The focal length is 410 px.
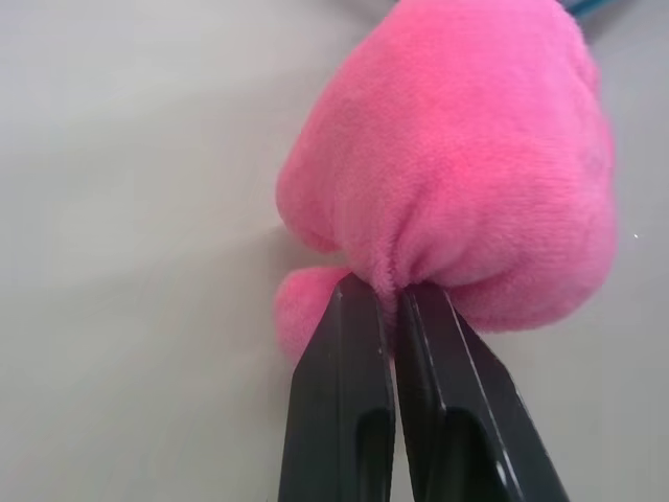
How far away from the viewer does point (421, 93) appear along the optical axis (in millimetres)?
82

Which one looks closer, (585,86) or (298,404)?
(298,404)

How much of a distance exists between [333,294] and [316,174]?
0.126ft

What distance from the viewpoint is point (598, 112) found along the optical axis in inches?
3.86

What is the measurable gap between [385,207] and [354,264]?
0.045 feet

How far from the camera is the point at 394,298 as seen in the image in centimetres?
8.0

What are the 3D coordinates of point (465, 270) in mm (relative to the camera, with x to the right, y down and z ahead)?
(26, 3, 81)

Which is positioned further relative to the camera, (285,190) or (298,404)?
(285,190)

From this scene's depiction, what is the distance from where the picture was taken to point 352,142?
0.09 meters

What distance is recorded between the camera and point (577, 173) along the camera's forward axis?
78 millimetres

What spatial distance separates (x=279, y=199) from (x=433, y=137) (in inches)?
2.29

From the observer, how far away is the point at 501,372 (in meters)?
0.06

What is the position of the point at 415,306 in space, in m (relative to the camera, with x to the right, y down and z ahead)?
(0.014, 0.010, 0.073)

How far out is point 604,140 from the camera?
0.315 ft

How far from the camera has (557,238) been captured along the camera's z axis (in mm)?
75

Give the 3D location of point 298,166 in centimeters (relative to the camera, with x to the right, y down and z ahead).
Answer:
(-1.0, -2.3, 11.1)

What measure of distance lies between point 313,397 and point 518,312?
0.05 metres

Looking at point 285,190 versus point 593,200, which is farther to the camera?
point 285,190

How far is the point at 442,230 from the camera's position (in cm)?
7.5

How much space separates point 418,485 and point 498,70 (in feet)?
0.26
